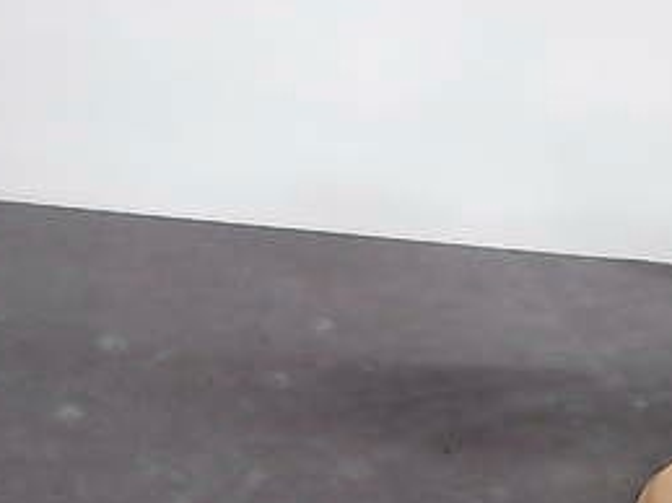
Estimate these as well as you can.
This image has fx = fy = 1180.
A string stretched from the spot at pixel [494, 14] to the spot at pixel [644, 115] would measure 12.8 centimetres.
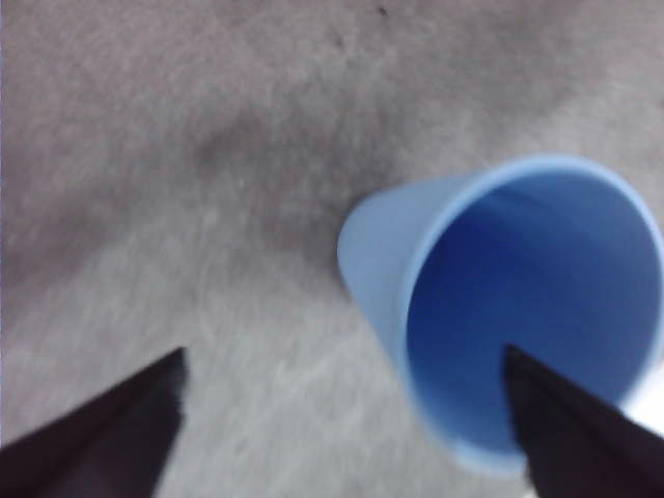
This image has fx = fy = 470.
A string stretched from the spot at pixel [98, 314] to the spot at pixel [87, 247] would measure 2.9 centimetres.
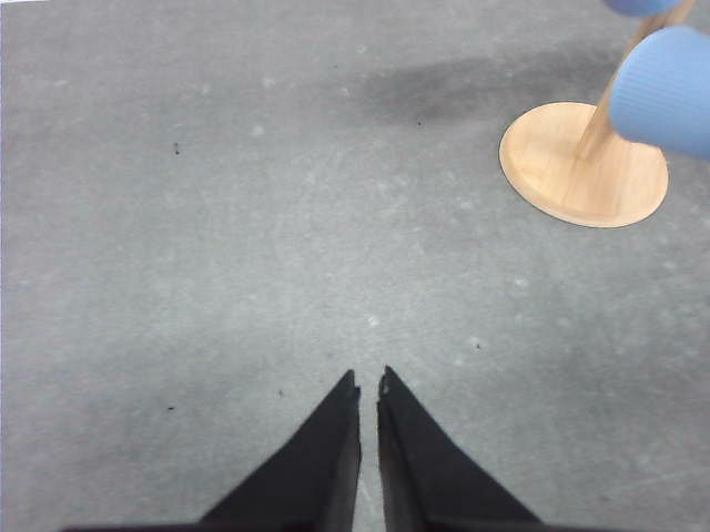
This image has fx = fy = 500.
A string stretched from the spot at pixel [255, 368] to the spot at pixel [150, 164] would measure 23.3 centimetres.
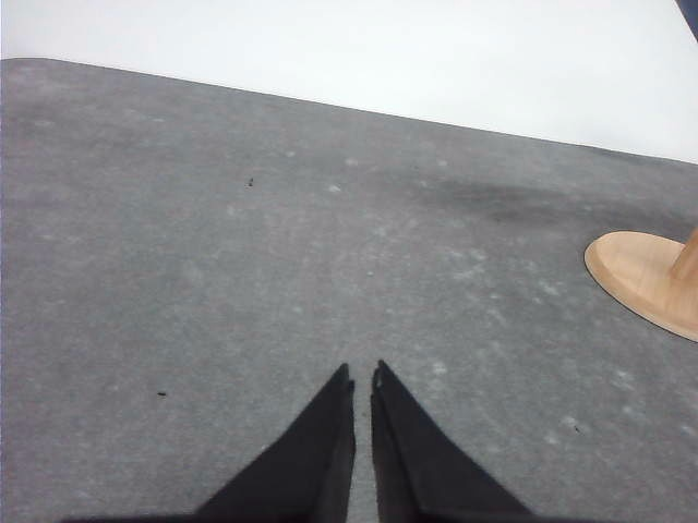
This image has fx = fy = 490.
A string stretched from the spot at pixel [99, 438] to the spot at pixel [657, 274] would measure 42.1 centimetres.
